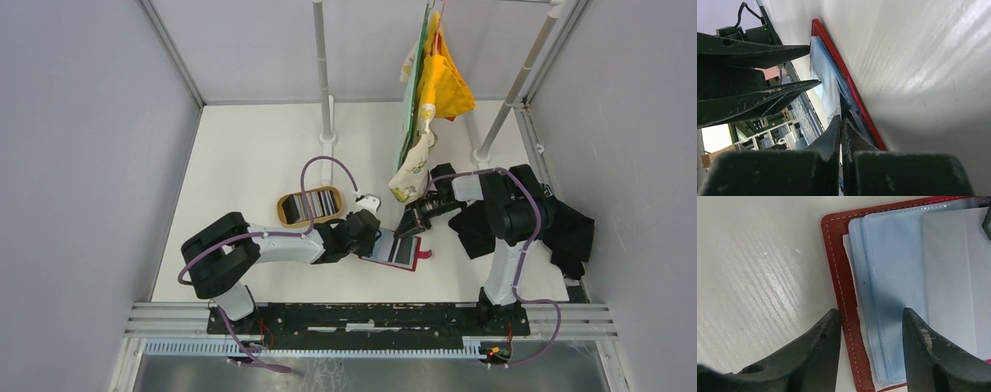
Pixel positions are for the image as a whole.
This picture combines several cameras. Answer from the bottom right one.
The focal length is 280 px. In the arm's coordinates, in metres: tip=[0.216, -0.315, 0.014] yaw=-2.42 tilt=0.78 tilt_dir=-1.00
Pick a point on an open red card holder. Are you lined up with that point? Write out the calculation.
Open red card holder: pixel (839, 273)
Spot straight below the gripper: (871, 315)
Offset right in the image ≈ -0.017 m
Offset up in the image ≈ 0.023 m
Image right, in the arm's axes = (cos(yaw), sin(yaw)) = (cos(-2.42), sin(-2.42)) = (-0.751, -0.661)
Image up, in the arm's axes = (-sin(yaw), cos(yaw)) = (0.661, -0.751)
Move = offset right · image right + offset up · image up = -0.017 · (-0.751, -0.661) + 0.023 · (0.661, -0.751) = (0.028, -0.006) m
Target = tip + move = (0.216, -0.315) + (0.028, -0.006) = (0.244, -0.321) m
Length of the move = √(0.028² + (-0.006)²) = 0.029 m
Lined up (within 0.02 m)? 0.029 ≥ 0.02, so no
